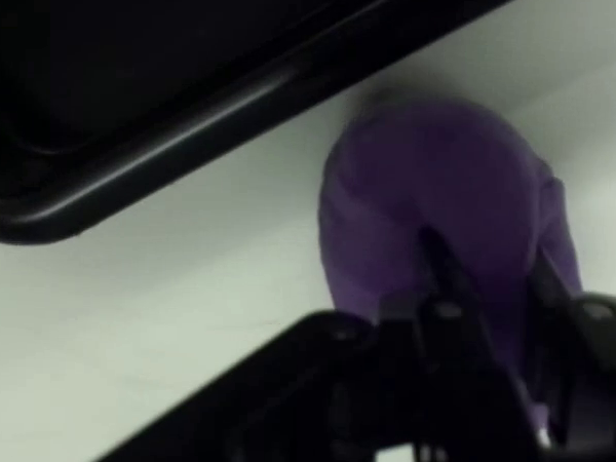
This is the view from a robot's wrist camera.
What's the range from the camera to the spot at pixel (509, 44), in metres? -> 0.184 metres
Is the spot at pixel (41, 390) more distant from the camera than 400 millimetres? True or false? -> False
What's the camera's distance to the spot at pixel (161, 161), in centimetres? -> 18.5 centimetres
